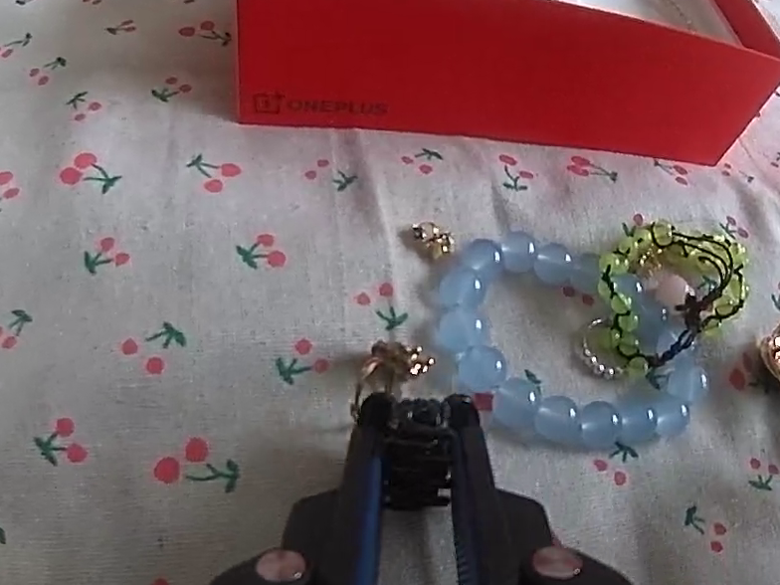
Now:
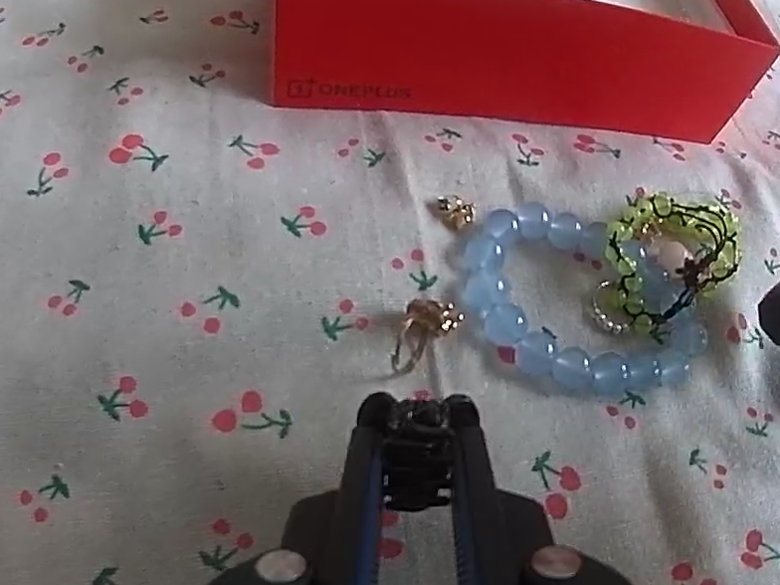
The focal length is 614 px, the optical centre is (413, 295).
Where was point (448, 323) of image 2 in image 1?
[417, 367]
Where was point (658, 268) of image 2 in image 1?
[656, 304]
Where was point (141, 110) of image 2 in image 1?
[98, 127]
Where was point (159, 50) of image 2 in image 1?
[123, 62]
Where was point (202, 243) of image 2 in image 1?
[151, 274]
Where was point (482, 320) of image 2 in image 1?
[456, 364]
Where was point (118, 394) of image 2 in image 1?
[56, 437]
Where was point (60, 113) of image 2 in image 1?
[17, 130]
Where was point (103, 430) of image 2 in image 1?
[41, 474]
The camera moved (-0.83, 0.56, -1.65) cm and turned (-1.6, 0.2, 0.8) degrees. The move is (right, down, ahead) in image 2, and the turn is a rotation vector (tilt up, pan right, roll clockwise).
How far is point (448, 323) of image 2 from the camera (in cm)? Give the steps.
Same point in image 1: (417, 367)
Lens distortion: small
Corrected for the turn = (417, 367) rotated by (1.6, -0.2, -0.8) degrees = (416, 350)
Shift in x = 416 − 448 = -32 px
Pixels from centre = 416 − 413 = 3 px
Depth = (focal length × move right − pixels from centre × move ahead) ÷ shift = (614 × (-0.83) − 3 × (-1.65)) ÷ (-32) = (-509.62 − (-4.95)) ÷ (-32) = -504.67 ÷ (-32) = 15.8 cm
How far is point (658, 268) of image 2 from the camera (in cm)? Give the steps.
Same point in image 1: (656, 304)
Lens distortion: too large to triangulate
Depth by eye ≈ 18.1 cm
